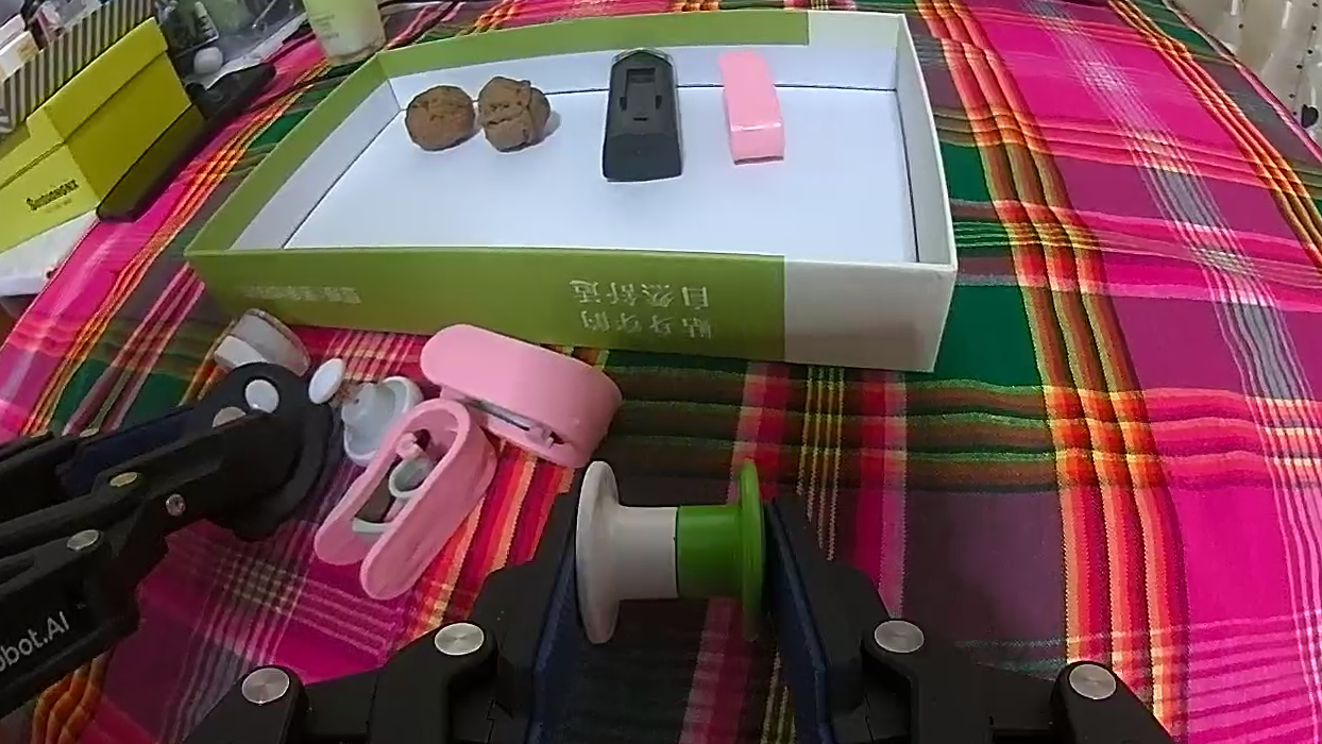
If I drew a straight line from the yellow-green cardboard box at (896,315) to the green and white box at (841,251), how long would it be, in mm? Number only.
49
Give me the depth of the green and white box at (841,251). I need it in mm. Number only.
184
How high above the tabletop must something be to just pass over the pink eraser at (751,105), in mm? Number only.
27
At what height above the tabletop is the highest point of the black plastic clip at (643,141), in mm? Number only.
24
